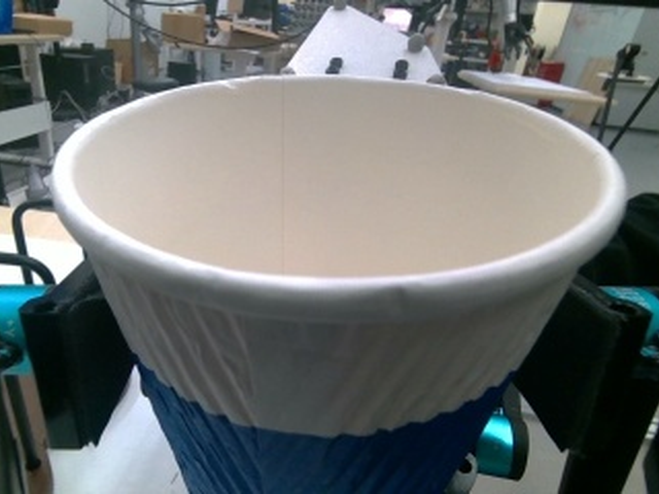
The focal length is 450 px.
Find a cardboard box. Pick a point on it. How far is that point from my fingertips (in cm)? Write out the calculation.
Where the fingertips would meet: at (308, 276), depth ≈ 11.4 cm
Cardboard box: at (184, 25), depth ≈ 239.5 cm
Ahead = object depth - fingertip depth = 239.5 - 11.4 = 228.1 cm
Right of the fingertips ≈ -47.2 cm
Down from the fingertips ≈ -119.8 cm
Distance = √(ahead² + right² + down²) = √(228.1² + (-47.2)² + (-119.8)²) = 261.9 cm
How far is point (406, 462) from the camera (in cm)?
6.0
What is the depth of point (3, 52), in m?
2.567
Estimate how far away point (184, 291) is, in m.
0.044
